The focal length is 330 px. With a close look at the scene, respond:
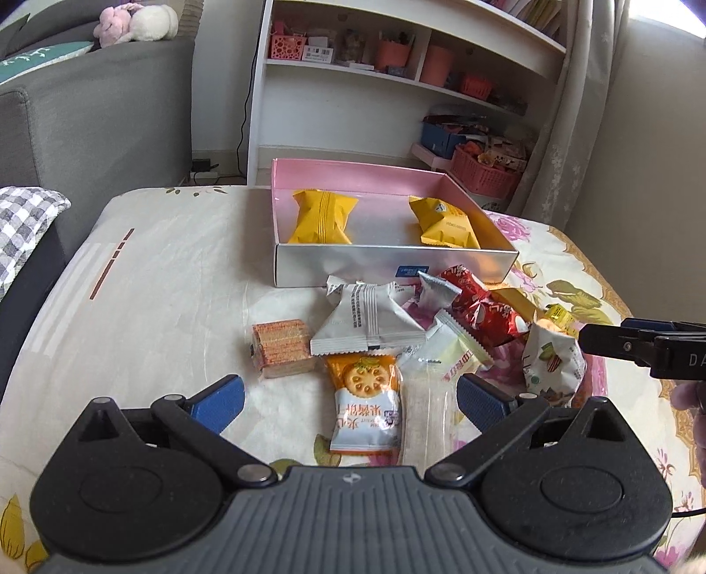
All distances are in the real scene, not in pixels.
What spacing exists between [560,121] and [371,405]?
37.27 inches

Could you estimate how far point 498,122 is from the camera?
3.346 feet

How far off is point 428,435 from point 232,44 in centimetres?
117.2

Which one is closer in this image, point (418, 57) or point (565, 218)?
point (418, 57)

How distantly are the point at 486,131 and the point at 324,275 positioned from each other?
1.02 m

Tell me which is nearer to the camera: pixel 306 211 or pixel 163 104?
pixel 306 211

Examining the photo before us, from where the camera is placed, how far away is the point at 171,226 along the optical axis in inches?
12.39

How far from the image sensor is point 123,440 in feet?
0.20

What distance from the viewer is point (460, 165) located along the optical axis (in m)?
1.02

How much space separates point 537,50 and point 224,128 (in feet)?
3.45

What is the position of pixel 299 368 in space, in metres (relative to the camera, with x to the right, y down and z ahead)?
(-0.034, 0.046, 0.219)

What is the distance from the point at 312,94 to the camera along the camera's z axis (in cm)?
101.0

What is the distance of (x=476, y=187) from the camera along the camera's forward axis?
0.97 meters

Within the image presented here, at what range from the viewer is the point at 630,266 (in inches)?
28.10

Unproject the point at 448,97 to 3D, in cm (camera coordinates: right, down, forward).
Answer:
(38.4, -79.5, 106.9)

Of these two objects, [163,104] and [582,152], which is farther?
[582,152]

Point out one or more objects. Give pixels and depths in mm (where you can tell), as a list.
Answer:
- grey sofa (88, 111)
- orange cracker pack (366, 404): 200 mm
- white pack (369, 322): 220 mm
- pink-lined box (388, 265): 288 mm
- wafer block (283, 349): 214 mm

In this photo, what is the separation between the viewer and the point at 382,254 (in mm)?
278
